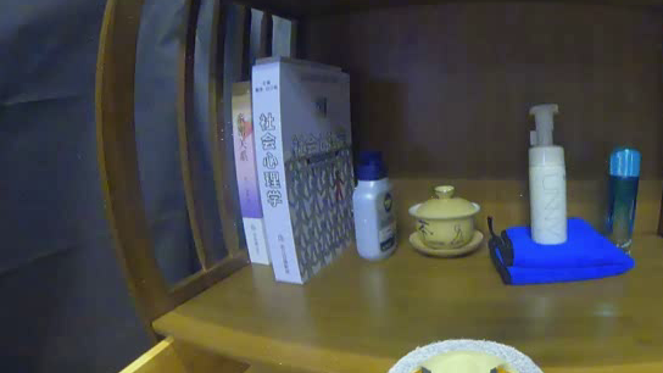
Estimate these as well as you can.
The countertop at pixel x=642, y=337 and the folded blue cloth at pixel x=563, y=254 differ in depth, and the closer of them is the countertop.
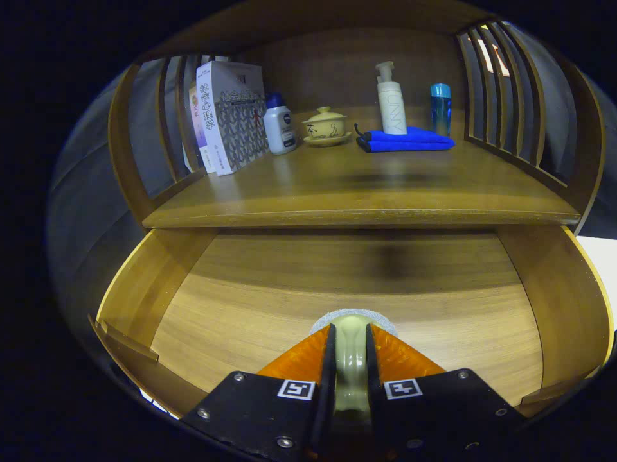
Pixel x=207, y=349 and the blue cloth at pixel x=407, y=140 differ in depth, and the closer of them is pixel x=207, y=349.
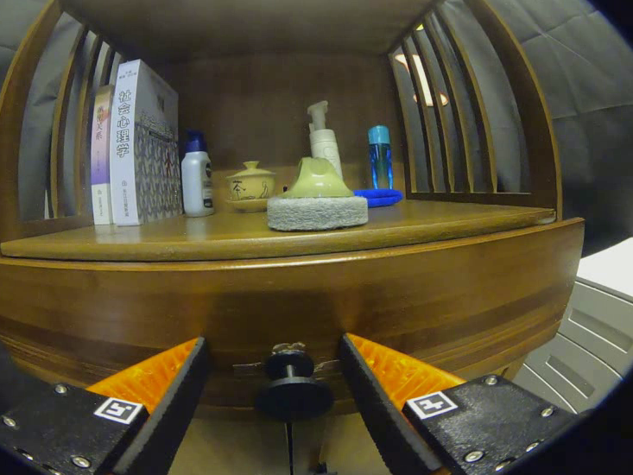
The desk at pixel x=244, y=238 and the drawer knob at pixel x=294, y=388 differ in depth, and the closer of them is the drawer knob.
